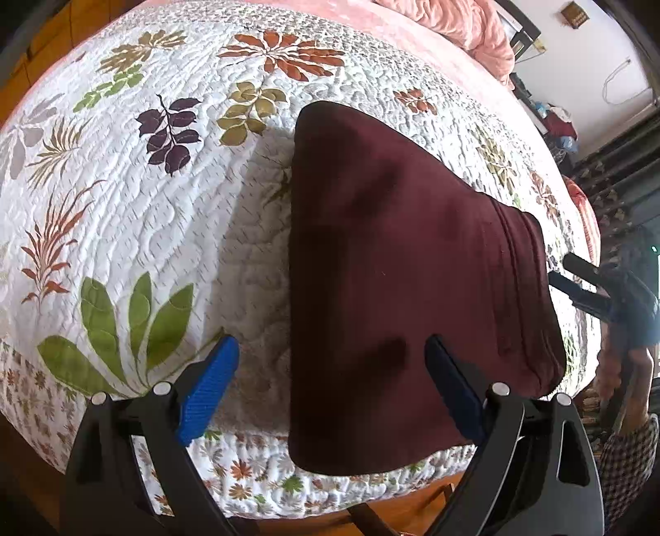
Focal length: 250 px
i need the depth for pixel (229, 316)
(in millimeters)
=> 147 millimeters
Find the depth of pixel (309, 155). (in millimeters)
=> 147 millimeters
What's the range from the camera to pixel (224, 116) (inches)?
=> 7 inches
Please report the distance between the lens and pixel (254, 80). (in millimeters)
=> 202 millimeters
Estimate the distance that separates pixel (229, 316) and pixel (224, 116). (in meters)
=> 0.17 meters
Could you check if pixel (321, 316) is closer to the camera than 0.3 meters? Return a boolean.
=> true
